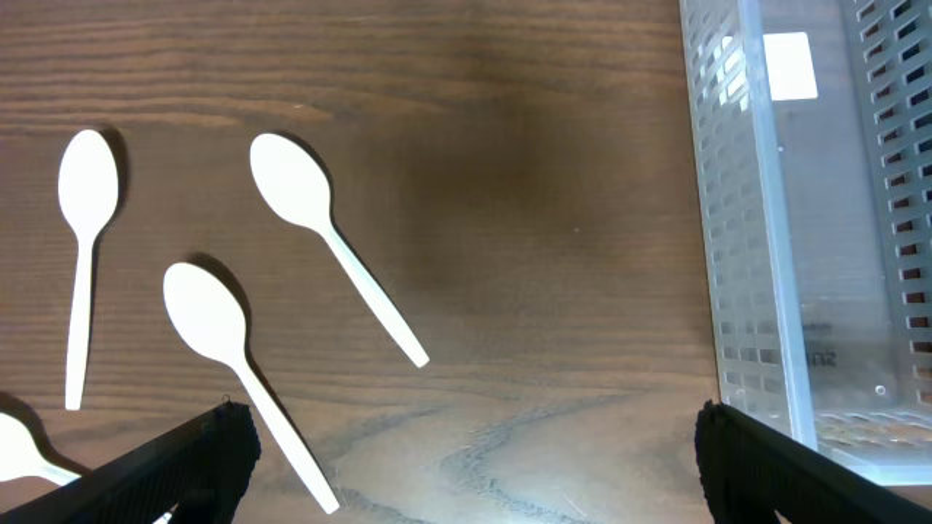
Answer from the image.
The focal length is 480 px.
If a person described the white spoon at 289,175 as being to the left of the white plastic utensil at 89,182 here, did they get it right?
no
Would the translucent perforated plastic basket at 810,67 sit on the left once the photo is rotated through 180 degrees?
yes
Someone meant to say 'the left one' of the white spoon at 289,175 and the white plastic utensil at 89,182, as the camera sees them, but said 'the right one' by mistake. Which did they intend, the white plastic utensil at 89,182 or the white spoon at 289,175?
the white plastic utensil
